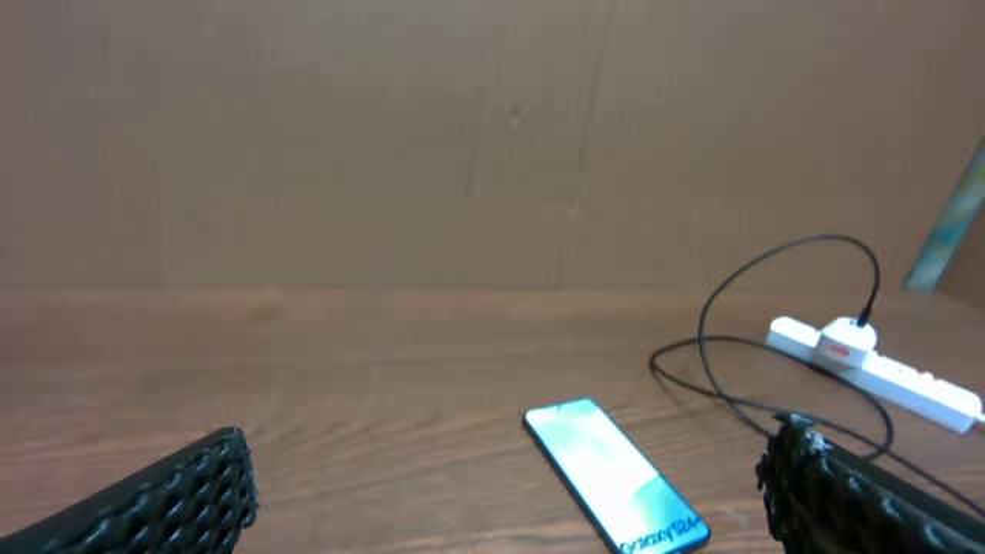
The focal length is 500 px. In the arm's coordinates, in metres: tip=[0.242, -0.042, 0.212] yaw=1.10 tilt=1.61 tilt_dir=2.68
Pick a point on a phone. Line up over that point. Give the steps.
Phone: at (644, 517)
Where the gripper would land: below the image
Error right in the image ≈ 0.139 m
Error up in the image ≈ 0.183 m
Image right, in the arm's axes = (cos(yaw), sin(yaw)) = (cos(1.10), sin(1.10)) = (0.454, 0.891)
Image up, in the arm's axes = (-sin(yaw), cos(yaw)) = (-0.891, 0.454)
Move = error right × image right + error up × image up = 0.139 × (0.454, 0.891) + 0.183 × (-0.891, 0.454) = (-0.100, 0.207) m
New position = tip + move = (0.242, -0.042) + (-0.100, 0.207) = (0.142, 0.165) m
Length of the move = √((-0.100)² + 0.207²) = 0.230 m
Lined up already (within 0.02 m)? 0.230 ≥ 0.02, so no
